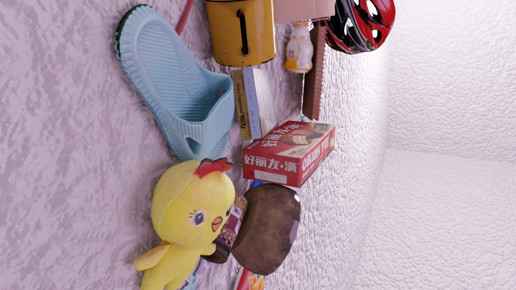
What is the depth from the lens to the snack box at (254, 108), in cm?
61.7
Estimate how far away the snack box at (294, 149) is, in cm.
73.7
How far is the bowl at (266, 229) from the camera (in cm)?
65.3
